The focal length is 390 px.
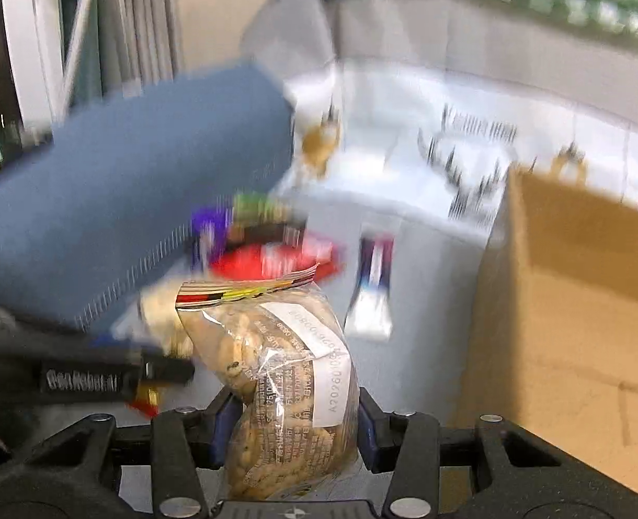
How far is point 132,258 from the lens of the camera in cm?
32.1

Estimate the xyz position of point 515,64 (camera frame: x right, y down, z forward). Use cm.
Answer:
(30.4, -30.7, 49.5)

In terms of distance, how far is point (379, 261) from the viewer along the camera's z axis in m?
0.405

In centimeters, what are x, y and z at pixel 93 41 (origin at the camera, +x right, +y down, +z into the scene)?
(-45.0, -47.0, 62.0)

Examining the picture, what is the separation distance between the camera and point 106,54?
65.9cm

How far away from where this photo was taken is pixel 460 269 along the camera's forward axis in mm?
403

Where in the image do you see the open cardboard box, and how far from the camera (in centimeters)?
[588, 339], 29.0 centimeters

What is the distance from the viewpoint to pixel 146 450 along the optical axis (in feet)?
0.261

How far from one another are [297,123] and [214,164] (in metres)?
0.188

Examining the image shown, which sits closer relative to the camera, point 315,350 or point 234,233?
point 315,350

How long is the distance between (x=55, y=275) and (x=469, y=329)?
1.138 feet

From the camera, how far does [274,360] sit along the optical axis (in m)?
0.112

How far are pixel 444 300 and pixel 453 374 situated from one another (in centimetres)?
9.0

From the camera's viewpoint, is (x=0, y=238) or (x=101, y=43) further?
(x=101, y=43)

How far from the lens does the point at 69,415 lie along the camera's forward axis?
0.780 ft

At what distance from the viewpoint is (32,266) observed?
22.3 centimetres

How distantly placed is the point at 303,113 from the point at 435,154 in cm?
20.9

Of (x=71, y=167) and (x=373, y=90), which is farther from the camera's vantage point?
(x=373, y=90)
